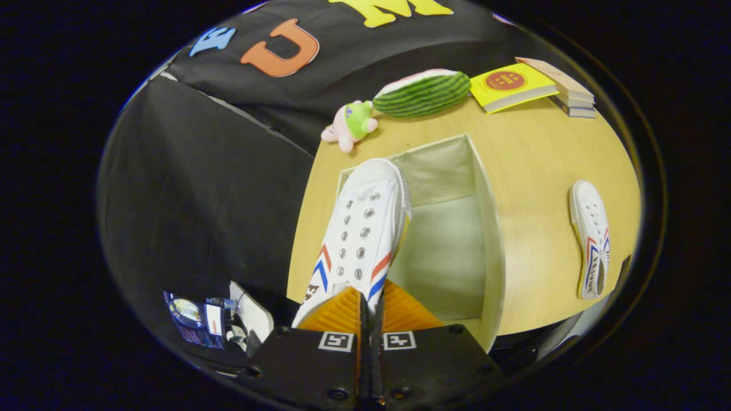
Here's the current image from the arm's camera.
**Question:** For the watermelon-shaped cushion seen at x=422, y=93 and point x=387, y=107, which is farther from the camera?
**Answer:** Point x=387, y=107

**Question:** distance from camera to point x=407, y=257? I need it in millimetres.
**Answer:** 329 millimetres

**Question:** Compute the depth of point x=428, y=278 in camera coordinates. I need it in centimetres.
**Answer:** 29.1 centimetres

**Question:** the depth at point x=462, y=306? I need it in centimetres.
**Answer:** 23.5 centimetres

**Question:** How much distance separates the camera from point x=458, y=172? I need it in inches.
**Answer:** 9.5 inches

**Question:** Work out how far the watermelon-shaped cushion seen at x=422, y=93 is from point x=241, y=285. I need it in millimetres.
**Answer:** 1214 millimetres

